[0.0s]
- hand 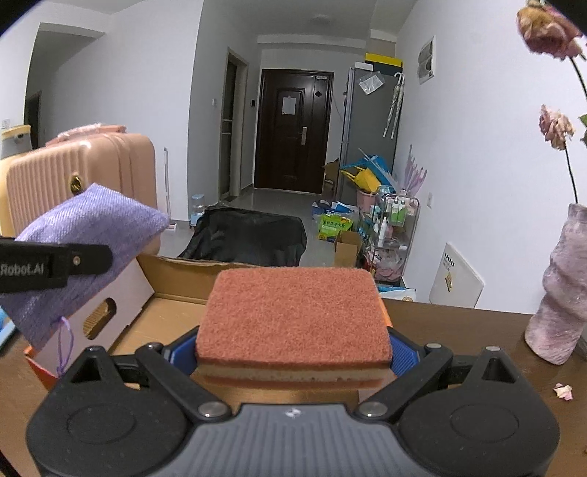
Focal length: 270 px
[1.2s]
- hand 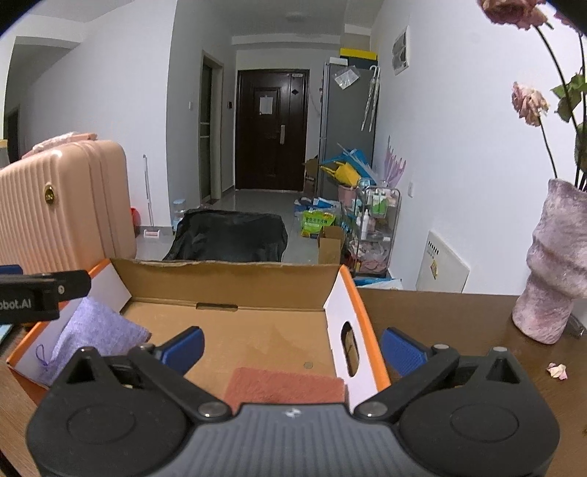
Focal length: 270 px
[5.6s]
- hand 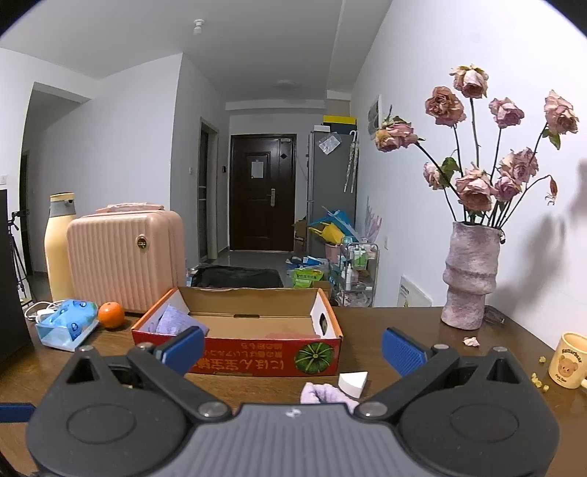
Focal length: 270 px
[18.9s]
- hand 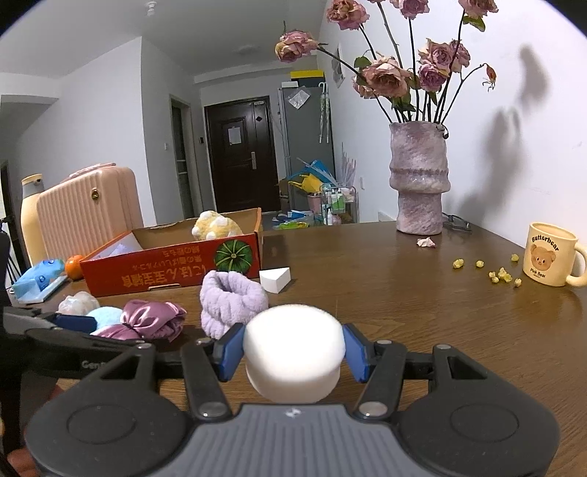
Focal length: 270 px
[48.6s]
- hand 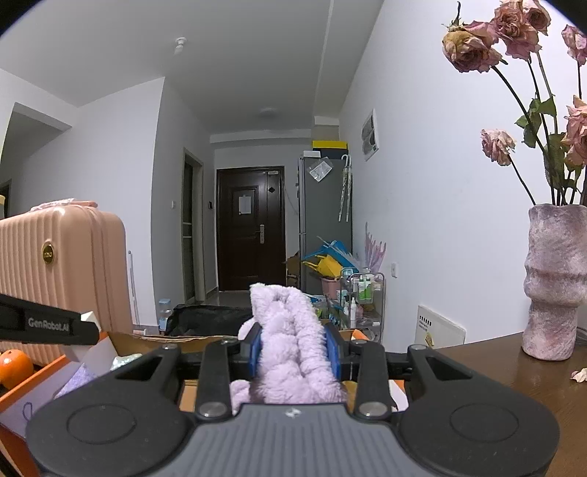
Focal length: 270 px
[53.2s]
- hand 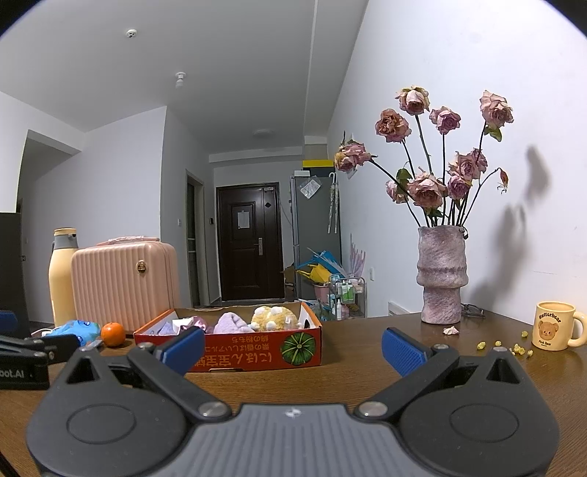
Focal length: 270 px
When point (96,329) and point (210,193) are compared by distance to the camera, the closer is point (96,329).
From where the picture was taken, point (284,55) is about 191.6 cm away.
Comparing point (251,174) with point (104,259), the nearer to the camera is point (104,259).
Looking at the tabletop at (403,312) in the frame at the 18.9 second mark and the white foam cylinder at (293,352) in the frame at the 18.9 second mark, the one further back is the tabletop.
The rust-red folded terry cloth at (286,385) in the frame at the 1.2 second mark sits 20.9 cm from the camera.
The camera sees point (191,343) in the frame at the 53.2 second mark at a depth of 11.2 cm.
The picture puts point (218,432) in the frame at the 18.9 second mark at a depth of 4.8 cm.
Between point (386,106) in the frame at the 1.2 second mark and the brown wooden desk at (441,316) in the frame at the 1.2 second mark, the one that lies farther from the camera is point (386,106) in the frame at the 1.2 second mark.
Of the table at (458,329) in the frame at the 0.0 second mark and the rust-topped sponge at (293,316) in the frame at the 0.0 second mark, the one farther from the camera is the table.
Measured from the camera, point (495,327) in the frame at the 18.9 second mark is 22.4 cm away.
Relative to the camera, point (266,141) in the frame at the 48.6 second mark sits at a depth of 422.8 cm.
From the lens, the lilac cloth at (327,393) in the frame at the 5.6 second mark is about 29.1 cm away.
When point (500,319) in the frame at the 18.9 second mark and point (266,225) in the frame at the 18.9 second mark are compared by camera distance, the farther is point (266,225) in the frame at the 18.9 second mark.
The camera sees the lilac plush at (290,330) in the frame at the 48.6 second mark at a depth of 12.2 cm.
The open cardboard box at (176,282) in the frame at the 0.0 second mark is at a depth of 34.9 cm.
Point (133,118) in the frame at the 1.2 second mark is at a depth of 200.2 cm.
